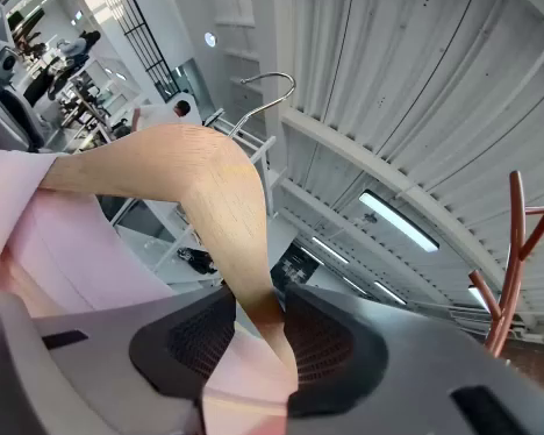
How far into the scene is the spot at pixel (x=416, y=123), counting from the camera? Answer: 117.9cm
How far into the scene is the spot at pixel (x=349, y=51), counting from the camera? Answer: 102.0cm
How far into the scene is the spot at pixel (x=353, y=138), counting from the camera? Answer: 182.1cm
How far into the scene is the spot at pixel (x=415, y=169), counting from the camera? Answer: 156.1cm
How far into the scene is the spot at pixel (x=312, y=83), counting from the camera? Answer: 150.9cm
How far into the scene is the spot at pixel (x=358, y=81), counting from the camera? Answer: 121.8cm
